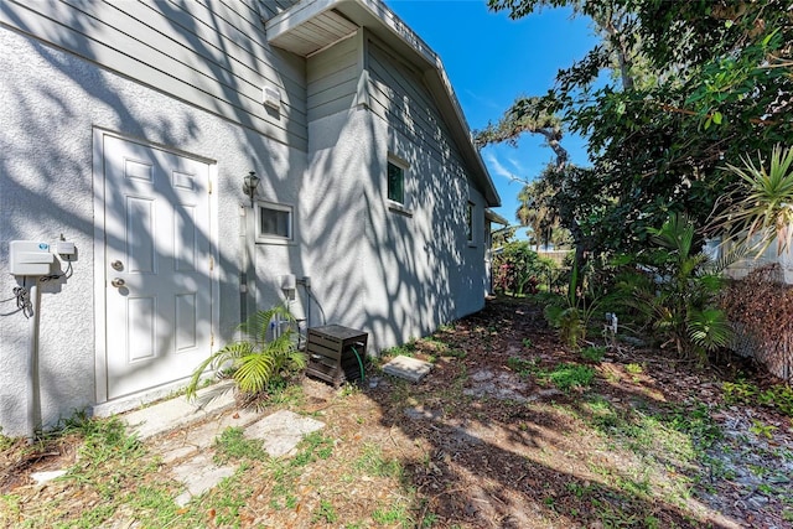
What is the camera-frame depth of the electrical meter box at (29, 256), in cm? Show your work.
Edge pixels: (9, 258), (54, 258)
True size across the line of sight ≈ 32.7 cm
Size in the image = 54 - 9 = 45 px
Focal length ≈ 310 px
Distance from the camera = focal length · true size / size in the image = 310 · 32.7 / 45 = 225.3 cm
